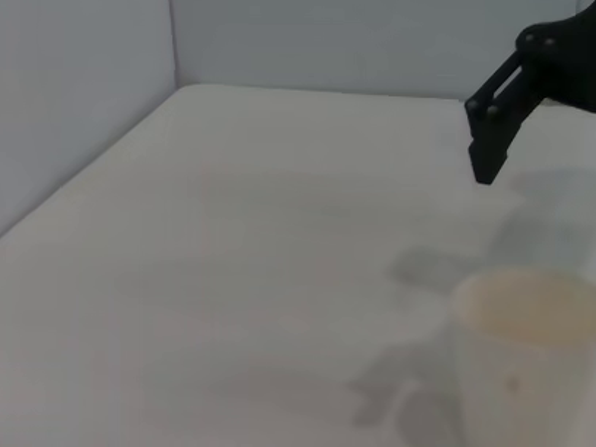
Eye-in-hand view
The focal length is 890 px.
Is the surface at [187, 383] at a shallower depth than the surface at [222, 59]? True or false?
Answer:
true
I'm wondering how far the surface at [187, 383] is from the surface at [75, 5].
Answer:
376 mm
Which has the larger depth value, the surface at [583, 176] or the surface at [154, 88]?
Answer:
the surface at [154, 88]
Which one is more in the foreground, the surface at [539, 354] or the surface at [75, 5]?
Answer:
the surface at [539, 354]
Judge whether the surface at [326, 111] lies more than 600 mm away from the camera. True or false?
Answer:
true
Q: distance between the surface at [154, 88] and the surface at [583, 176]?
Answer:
416 mm
